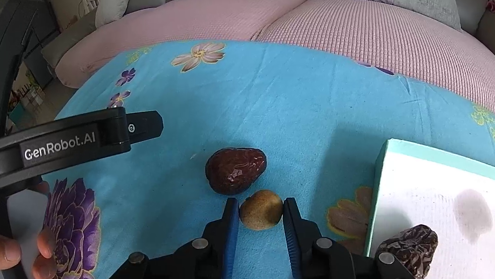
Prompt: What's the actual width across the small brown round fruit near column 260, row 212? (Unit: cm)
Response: Approx. 2.6 centimetres

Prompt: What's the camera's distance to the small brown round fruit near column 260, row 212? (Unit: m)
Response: Approx. 0.112 metres

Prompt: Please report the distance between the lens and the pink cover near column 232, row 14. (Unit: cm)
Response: Approx. 41.2 centimetres

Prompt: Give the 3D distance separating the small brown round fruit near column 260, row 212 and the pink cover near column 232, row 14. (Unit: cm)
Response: Approx. 46.4 centimetres

